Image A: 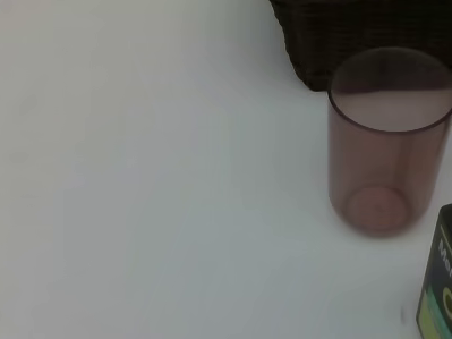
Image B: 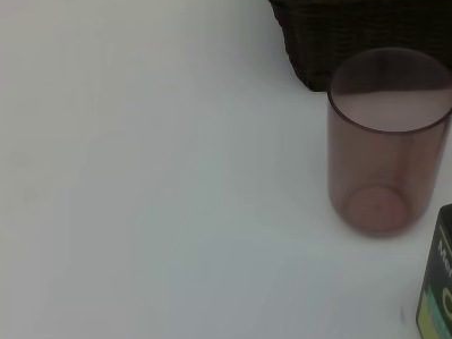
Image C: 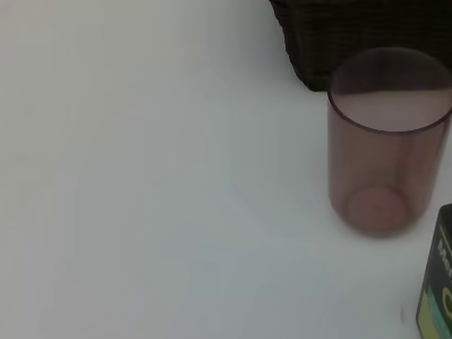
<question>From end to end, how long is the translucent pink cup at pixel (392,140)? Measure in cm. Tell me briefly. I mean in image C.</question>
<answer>I'd say 10.6 cm.</answer>
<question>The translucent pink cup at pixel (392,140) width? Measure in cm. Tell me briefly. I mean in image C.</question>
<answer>Around 6.2 cm, I'd say.</answer>
